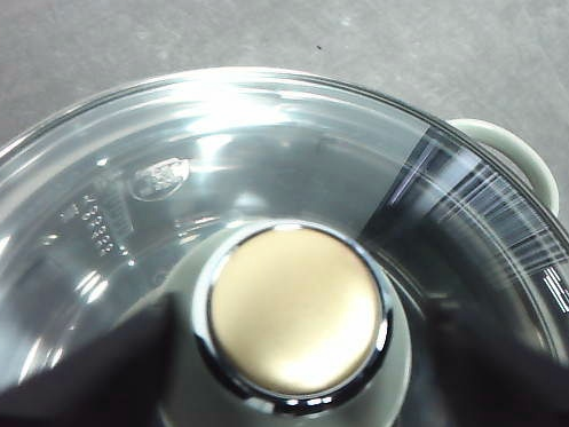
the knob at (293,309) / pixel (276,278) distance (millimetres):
9
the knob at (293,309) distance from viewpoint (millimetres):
124
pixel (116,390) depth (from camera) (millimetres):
96
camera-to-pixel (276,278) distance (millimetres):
127
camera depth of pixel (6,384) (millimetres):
185
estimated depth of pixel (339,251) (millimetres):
132
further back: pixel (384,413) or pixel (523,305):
pixel (523,305)
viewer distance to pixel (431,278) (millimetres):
239
